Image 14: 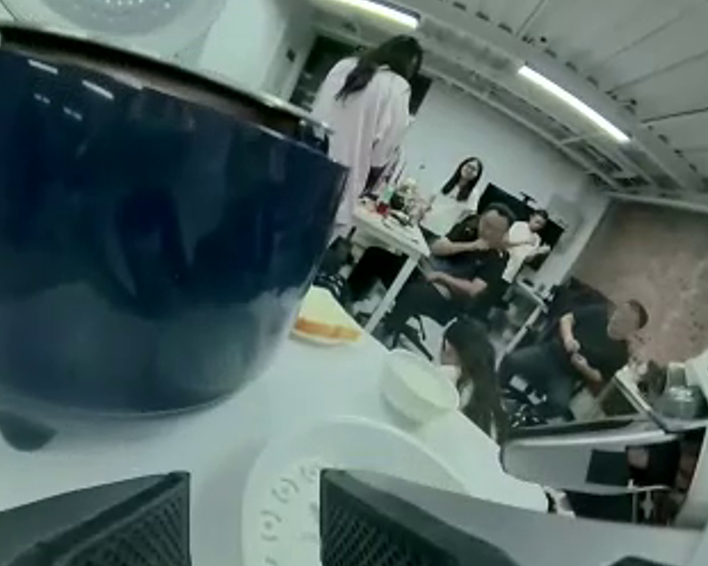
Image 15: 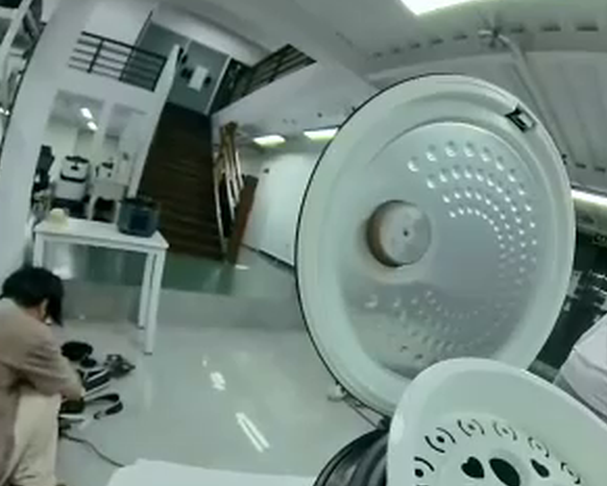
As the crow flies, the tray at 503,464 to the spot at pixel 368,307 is 13 cm.
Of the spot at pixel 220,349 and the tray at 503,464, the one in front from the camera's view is the tray at 503,464.
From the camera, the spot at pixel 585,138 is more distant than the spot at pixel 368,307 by 213 cm.
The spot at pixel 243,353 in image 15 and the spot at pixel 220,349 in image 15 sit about 18 cm from each other.
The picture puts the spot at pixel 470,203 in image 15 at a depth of 22 cm.
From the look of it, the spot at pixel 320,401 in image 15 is 201 cm from the camera.
